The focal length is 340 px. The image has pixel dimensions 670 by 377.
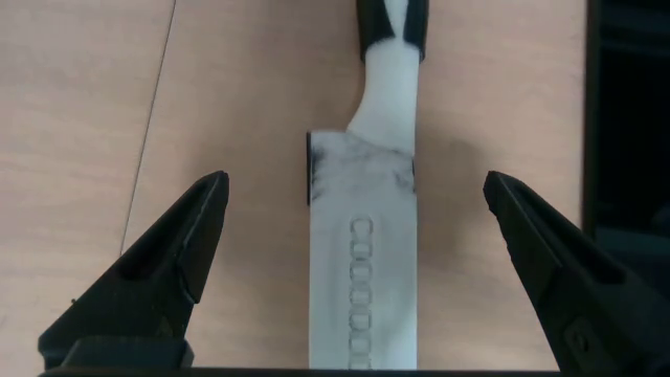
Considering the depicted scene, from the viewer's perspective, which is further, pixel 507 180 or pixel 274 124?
pixel 274 124

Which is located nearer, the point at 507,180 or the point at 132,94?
the point at 507,180

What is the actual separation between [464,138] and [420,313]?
3.44 inches

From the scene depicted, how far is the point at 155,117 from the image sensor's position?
0.166 meters

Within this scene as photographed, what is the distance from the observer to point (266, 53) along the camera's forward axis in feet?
0.574

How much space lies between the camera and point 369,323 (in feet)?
0.459

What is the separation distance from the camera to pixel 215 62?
17.3cm

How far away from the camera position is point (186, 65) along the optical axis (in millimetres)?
172

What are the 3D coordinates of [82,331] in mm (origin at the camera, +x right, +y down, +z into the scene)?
(-48, 27, 64)

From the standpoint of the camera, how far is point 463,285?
157mm

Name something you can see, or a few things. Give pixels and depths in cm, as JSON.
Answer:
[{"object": "knife", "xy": [360, 261], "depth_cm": 14.3}]

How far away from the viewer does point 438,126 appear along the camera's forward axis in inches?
6.70

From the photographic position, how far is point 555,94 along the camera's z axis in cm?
17.6

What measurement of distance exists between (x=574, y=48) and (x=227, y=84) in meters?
0.184

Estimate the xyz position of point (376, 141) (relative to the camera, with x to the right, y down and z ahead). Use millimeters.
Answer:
(19, -20, 151)

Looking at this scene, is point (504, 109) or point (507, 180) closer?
point (507, 180)

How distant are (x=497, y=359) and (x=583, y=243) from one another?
0.090 m

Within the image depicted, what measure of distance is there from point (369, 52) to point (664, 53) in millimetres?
161
